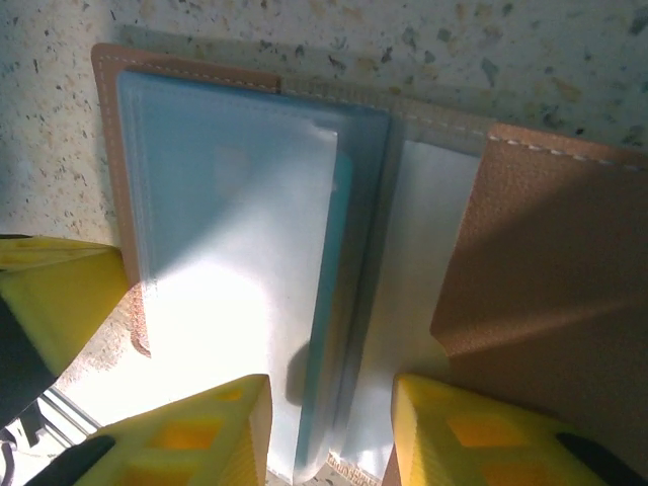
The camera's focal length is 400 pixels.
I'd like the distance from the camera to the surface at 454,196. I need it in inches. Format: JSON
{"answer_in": 2.8}
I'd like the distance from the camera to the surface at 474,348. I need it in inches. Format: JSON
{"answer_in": 3.0}
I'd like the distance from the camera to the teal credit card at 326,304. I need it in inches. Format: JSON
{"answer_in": 3.4}
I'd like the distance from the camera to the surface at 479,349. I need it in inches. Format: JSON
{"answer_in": 3.0}
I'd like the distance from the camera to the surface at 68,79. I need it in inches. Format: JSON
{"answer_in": 4.9}
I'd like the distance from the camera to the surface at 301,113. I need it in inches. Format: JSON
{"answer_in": 2.9}
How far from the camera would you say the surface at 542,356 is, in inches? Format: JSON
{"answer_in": 2.8}
